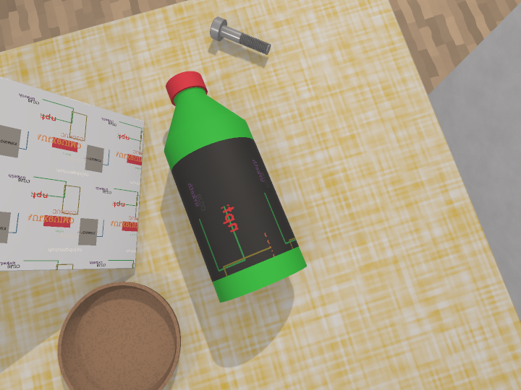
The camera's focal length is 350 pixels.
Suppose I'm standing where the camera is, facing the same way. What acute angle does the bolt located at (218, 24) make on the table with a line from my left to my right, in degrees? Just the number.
25
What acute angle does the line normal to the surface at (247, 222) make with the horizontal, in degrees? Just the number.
80
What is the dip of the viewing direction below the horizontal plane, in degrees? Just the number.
80
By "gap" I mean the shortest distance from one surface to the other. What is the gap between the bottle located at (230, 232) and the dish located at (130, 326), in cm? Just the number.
4.0
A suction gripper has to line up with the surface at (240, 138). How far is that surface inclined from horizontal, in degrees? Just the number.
45
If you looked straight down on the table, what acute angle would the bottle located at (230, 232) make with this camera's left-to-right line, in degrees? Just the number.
68
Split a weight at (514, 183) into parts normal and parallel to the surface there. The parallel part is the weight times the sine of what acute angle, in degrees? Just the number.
90
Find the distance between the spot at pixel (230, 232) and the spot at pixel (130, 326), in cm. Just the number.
12.6
